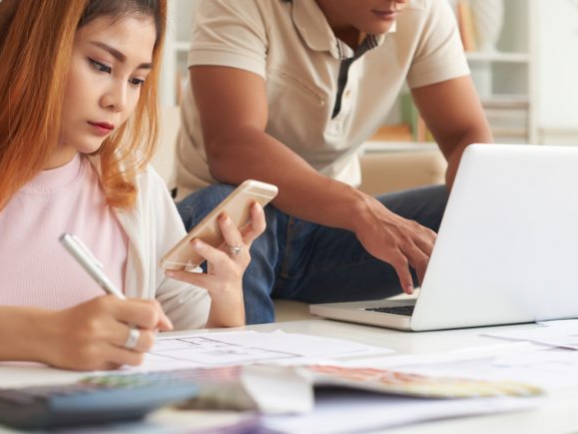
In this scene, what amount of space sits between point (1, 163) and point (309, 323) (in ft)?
1.45

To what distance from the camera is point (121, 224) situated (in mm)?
1335

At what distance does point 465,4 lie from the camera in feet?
12.3

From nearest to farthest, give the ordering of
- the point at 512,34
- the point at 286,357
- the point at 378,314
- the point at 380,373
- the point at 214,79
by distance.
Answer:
the point at 380,373 → the point at 286,357 → the point at 378,314 → the point at 214,79 → the point at 512,34

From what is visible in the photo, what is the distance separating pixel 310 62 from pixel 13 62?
716mm

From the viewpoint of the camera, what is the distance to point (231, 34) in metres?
1.73

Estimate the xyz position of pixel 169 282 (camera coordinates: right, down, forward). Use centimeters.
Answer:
(-17, 9, 141)

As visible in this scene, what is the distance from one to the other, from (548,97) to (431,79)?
7.13 feet

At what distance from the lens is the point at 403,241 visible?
1348 mm

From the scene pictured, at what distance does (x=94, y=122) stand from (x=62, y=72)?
0.08 m

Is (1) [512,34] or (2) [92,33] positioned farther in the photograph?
(1) [512,34]

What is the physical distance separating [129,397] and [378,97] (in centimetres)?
145

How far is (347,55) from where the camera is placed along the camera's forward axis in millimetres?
1848

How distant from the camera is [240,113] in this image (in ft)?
5.47

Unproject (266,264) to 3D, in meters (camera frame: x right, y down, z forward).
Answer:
(-0.04, 0.08, 1.68)

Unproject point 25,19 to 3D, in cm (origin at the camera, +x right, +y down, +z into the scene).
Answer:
(-34, -25, 124)

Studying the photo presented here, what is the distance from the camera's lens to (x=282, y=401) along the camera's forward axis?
623mm

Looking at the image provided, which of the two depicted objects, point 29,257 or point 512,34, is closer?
point 29,257

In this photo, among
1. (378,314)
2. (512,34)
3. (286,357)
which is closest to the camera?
(286,357)

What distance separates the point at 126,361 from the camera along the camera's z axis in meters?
0.81

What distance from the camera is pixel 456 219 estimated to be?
3.50 ft

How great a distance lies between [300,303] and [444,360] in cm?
98

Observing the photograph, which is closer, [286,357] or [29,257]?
[286,357]
